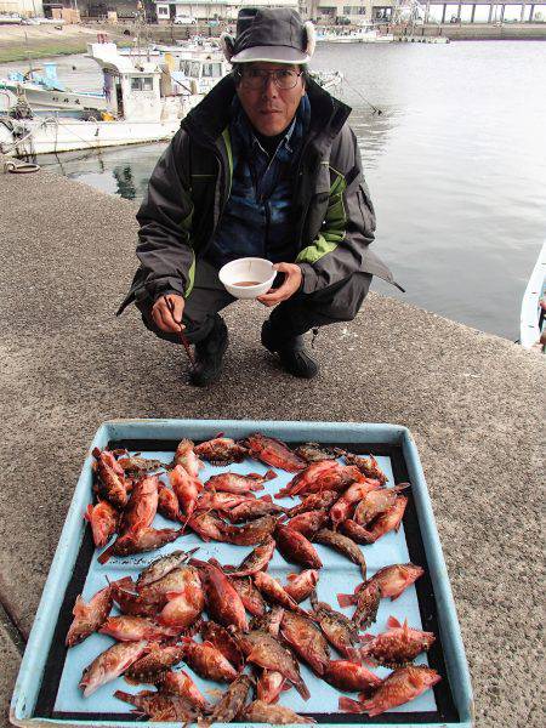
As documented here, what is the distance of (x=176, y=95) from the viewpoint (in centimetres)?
2352

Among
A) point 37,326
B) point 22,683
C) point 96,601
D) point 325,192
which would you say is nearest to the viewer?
point 22,683

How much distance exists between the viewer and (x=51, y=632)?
1946mm

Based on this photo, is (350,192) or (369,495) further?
(350,192)

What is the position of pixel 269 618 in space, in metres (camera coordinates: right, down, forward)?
(-0.01, 0.96, 2.07)

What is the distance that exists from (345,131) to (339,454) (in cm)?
180

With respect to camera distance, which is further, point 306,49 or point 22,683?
point 306,49

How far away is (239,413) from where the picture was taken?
343cm

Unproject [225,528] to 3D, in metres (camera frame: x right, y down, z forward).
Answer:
(-0.21, 0.73, 2.42)

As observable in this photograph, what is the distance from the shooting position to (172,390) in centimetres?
363

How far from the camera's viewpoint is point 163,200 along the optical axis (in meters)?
3.06

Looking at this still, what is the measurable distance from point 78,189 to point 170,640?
7.02 m

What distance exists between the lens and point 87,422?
3330 mm

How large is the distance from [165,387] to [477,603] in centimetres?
223

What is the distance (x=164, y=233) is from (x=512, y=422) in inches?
94.8

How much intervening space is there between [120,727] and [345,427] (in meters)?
1.61

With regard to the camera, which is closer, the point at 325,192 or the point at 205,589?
the point at 205,589

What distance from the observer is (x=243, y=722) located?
1.69m

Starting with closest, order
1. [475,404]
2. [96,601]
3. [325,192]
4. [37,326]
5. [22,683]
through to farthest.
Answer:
[22,683] → [96,601] → [325,192] → [475,404] → [37,326]

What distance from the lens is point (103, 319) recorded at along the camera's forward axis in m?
4.45

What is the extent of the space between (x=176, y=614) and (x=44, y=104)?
89.7 ft

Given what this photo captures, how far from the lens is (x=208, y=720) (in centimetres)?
171

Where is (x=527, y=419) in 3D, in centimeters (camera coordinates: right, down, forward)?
(161, 35, 346)
